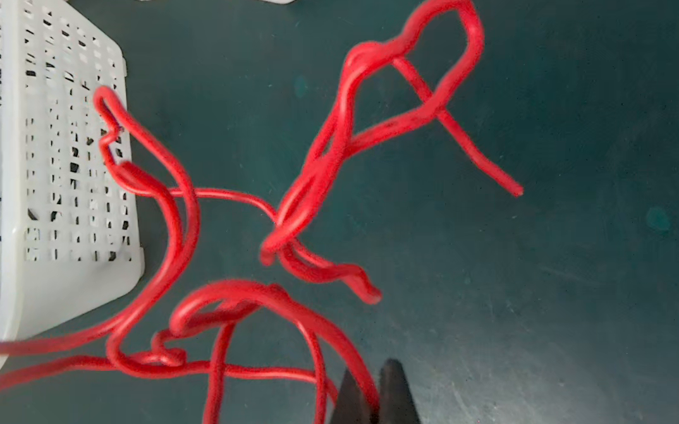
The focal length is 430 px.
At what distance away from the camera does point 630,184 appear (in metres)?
0.185

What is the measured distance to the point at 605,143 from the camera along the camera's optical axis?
19.0cm

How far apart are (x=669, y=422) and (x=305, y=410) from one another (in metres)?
0.179

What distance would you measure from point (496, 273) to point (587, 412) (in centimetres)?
6.6

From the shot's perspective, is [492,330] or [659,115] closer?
[659,115]

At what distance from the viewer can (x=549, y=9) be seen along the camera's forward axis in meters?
0.201

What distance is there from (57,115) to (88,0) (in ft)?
0.615

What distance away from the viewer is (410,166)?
238 mm

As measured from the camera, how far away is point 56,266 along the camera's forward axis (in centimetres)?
25.5

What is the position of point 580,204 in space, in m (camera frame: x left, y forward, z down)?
(-0.115, 0.196, -0.004)

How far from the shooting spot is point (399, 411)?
8.2 centimetres

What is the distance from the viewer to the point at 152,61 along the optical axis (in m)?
0.348

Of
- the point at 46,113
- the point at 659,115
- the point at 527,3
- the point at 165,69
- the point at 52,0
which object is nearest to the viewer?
the point at 659,115

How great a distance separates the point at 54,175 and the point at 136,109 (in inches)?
4.13

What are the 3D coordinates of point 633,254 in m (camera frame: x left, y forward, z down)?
(-0.132, 0.185, 0.017)

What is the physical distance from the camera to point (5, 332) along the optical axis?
0.742ft

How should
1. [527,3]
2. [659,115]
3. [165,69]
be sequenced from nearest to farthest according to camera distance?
[659,115]
[527,3]
[165,69]

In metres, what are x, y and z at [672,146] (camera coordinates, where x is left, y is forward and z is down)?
(-0.149, 0.177, -0.027)

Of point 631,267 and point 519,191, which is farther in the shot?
point 519,191

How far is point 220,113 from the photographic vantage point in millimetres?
310

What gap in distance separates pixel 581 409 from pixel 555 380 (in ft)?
0.046

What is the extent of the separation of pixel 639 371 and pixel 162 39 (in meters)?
0.372

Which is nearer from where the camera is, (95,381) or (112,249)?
(112,249)
